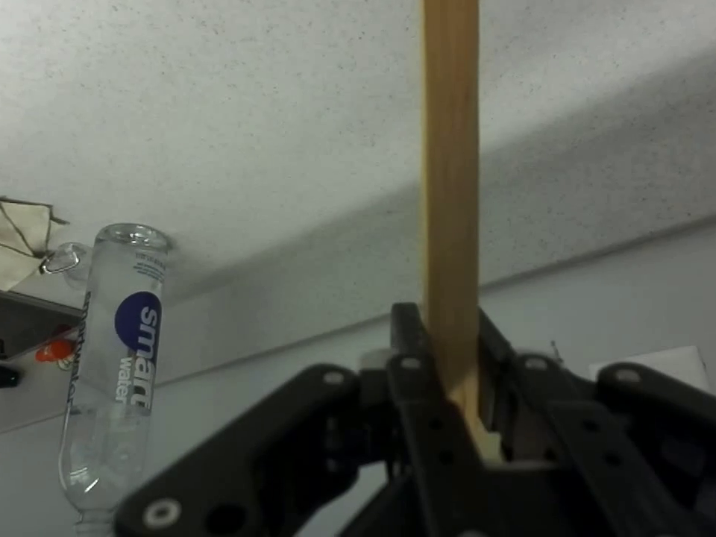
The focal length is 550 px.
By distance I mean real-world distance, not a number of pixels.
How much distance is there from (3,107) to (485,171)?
379 millimetres

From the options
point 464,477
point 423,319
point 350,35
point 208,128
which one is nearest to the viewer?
point 464,477

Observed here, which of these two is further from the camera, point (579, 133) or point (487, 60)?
point (579, 133)

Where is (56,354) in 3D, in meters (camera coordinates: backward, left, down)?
(-0.824, 0.465, 0.133)

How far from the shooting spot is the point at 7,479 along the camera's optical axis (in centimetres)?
90.1

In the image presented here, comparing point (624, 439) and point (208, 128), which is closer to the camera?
point (624, 439)

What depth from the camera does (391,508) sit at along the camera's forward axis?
8.7 centimetres

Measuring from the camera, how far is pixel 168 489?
0.286 ft

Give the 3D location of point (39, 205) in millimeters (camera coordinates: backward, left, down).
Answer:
(-501, 299, -59)

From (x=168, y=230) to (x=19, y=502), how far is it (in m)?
0.620

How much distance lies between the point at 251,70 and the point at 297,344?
29.5cm

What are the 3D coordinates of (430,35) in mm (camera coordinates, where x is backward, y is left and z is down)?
(-124, -16, -52)

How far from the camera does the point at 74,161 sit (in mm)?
449

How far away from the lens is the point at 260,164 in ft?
1.534

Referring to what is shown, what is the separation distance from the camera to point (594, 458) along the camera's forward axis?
0.294 feet

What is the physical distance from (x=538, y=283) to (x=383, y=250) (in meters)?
0.155

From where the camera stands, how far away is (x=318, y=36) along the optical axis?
0.352 m

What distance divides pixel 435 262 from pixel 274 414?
0.183 feet

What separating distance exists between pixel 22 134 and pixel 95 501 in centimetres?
30.0

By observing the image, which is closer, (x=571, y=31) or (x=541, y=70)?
(x=571, y=31)

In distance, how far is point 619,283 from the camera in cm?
40.9

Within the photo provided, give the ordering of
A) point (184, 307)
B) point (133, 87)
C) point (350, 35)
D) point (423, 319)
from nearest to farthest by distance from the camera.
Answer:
point (423, 319), point (350, 35), point (133, 87), point (184, 307)

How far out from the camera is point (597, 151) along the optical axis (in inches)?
17.22
